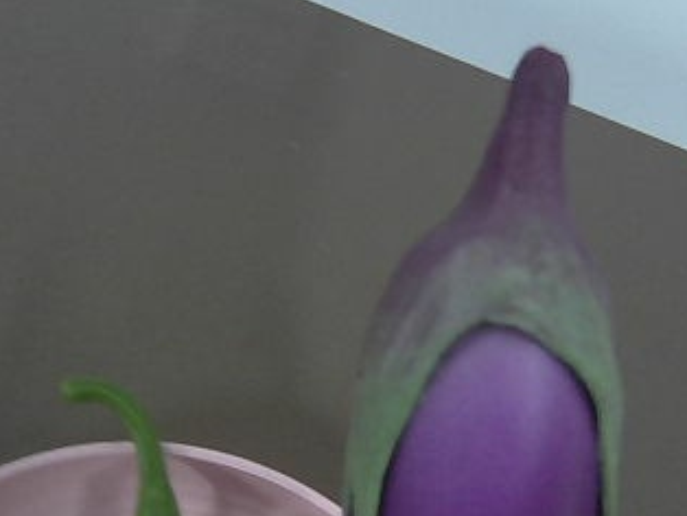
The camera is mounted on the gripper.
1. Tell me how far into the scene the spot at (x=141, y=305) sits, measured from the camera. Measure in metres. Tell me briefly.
The spot at (x=141, y=305) sits 0.314 metres from the camera.
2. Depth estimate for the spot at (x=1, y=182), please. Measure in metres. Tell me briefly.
From where the picture was taken, the spot at (x=1, y=182) is about 0.323 metres away.
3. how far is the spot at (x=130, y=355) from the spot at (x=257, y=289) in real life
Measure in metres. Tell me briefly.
The estimated distance from the spot at (x=130, y=355) to the spot at (x=257, y=289) is 0.044 metres.
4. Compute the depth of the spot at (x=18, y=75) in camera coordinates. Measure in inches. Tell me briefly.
From where the picture was taken, the spot at (x=18, y=75) is about 12.9 inches away.
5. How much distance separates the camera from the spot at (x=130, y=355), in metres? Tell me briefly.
The estimated depth of the spot at (x=130, y=355) from the camera is 0.312 metres.
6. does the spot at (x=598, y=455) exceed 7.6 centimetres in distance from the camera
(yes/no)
yes
